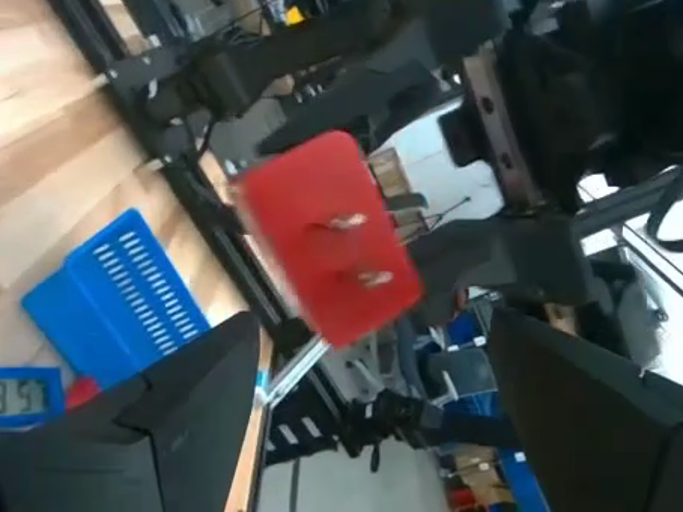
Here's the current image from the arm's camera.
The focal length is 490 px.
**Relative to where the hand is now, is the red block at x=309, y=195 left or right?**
left

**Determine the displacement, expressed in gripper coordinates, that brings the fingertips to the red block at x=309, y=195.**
left: 17 mm, then up: 28 mm, then forward: 14 mm

